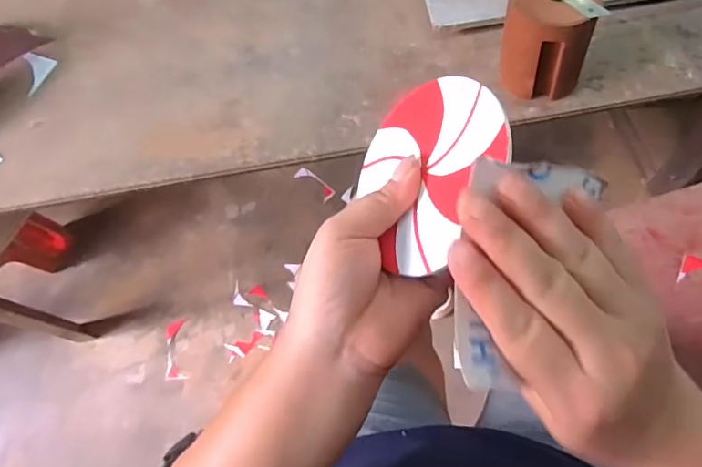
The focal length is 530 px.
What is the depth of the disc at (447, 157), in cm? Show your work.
Endpoints: (492, 91), (383, 269)
True span: about 10.5 cm
Span in pixels = sqrt((492 - 383)^2 + (269 - 91)^2) = 209 px
Distance = focal length * true span / span in pixels = 530 * 10.5 / 209 = 26.6 cm
